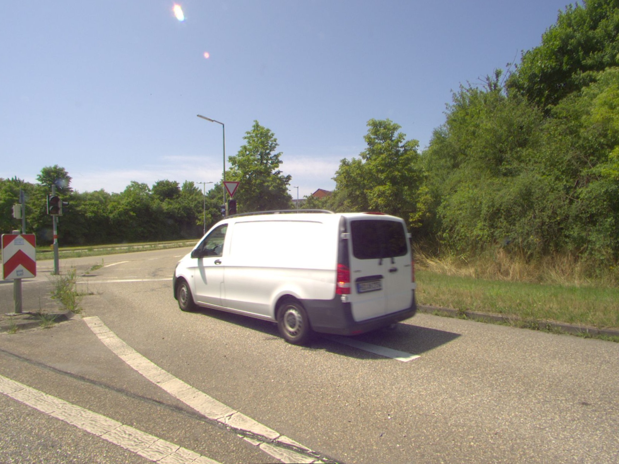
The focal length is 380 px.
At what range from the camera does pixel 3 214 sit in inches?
1537

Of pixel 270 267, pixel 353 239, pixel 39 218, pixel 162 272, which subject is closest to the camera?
pixel 353 239

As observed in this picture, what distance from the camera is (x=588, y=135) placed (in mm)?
12310

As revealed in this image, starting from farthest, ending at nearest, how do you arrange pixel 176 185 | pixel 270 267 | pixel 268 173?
pixel 176 185
pixel 268 173
pixel 270 267

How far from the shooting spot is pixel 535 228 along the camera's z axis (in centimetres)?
1255

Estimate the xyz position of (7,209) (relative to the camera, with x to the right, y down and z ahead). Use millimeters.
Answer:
(-31938, -2282, 39092)

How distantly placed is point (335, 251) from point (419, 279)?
59.5 inches

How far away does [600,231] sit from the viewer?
12.3 m

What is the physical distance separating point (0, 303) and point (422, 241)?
8.48m

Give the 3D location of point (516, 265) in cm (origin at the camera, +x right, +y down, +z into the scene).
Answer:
(691, 108, 1291)

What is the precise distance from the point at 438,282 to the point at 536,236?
4423 millimetres

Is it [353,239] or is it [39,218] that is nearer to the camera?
[353,239]

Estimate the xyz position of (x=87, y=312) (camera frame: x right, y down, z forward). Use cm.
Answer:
(-434, 151, 725)

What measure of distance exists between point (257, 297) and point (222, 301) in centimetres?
100

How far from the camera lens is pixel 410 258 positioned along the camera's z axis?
17.6 ft

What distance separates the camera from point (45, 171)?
170 feet

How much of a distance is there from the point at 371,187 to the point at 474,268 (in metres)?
6.62

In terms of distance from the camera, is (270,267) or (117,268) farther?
(117,268)

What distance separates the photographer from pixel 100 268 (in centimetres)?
1798

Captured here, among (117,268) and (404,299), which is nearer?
(404,299)

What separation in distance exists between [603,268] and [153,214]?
67610mm

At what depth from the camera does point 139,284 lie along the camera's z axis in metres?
12.2

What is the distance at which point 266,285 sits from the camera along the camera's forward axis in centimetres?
567
